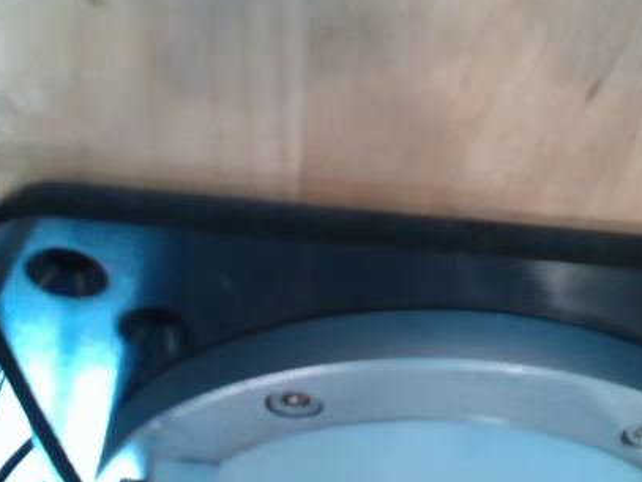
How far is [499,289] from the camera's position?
0.136m

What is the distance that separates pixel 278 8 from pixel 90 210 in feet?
0.138

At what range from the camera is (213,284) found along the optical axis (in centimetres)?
13.9

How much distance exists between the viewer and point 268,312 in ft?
0.468

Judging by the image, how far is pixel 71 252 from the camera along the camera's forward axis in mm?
138

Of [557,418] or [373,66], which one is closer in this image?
[373,66]

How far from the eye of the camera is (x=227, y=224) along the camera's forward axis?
0.133 meters

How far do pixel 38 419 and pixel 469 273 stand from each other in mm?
67

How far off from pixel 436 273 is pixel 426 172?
0.015 metres

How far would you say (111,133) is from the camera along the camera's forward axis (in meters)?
0.125

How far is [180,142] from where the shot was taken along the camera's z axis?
126 mm

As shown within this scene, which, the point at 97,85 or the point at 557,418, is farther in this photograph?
the point at 557,418

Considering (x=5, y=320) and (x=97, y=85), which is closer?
(x=97, y=85)

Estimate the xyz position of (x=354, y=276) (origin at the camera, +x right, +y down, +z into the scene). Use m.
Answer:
(0.005, 0.005, 0.136)

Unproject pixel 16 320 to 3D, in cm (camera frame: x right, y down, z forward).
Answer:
(-4.6, 1.2, 14.9)

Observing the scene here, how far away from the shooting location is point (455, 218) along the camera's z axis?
134mm

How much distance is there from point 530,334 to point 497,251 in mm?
13

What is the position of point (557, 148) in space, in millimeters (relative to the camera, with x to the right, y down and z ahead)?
(30, -12, 123)

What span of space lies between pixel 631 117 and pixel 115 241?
7.0 cm

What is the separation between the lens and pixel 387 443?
140mm
